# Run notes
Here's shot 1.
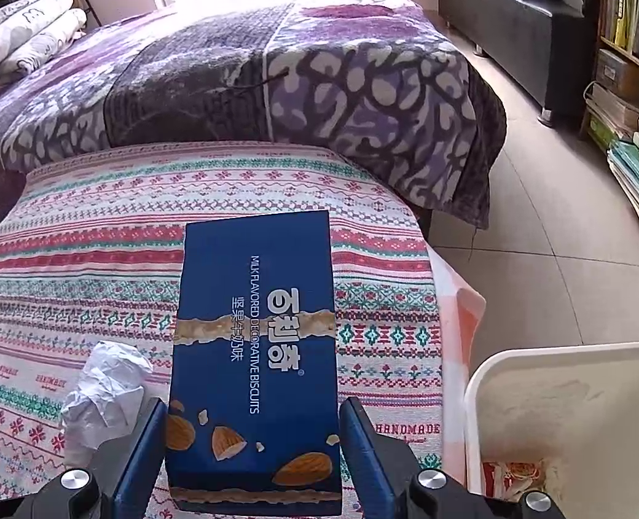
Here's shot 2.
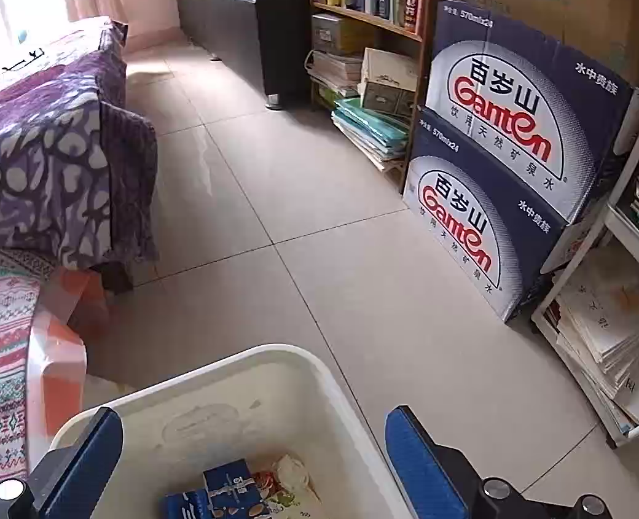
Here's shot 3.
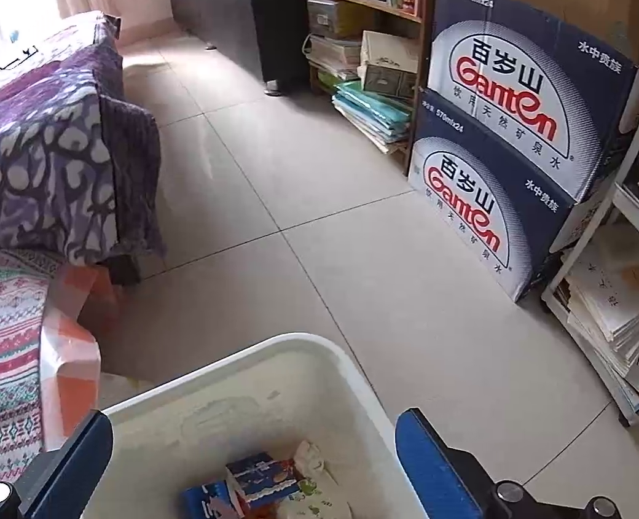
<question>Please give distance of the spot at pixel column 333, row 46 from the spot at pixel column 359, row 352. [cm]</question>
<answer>78.2 cm.</answer>
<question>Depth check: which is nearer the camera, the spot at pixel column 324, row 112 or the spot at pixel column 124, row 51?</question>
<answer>The spot at pixel column 324, row 112.</answer>
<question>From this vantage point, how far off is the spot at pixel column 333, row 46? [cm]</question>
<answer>90.0 cm.</answer>
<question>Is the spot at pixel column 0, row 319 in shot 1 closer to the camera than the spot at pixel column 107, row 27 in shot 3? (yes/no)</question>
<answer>Yes.</answer>
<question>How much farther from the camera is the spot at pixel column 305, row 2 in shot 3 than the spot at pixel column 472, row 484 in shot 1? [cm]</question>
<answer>72.6 cm.</answer>
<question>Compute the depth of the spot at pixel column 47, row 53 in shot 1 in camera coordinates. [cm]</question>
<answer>121.5 cm.</answer>
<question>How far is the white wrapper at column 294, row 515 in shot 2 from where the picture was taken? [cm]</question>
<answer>35.5 cm.</answer>
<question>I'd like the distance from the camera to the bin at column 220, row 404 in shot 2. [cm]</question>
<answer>29.0 cm.</answer>
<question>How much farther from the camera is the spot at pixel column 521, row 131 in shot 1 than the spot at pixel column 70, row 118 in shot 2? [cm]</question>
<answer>58.6 cm.</answer>
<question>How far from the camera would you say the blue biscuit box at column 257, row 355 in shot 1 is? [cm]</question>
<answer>11.4 cm.</answer>
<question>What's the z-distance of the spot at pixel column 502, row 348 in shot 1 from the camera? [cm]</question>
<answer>53.2 cm.</answer>
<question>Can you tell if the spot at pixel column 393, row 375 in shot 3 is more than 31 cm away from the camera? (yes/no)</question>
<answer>Yes.</answer>
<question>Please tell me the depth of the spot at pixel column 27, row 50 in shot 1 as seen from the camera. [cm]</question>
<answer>110.3 cm.</answer>
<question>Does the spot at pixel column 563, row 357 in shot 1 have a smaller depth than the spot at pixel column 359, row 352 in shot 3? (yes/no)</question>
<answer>Yes.</answer>
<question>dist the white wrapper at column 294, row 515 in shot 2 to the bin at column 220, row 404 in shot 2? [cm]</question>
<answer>18.7 cm.</answer>
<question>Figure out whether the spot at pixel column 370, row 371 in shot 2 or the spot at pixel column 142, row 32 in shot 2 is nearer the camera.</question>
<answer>The spot at pixel column 370, row 371 in shot 2.</answer>
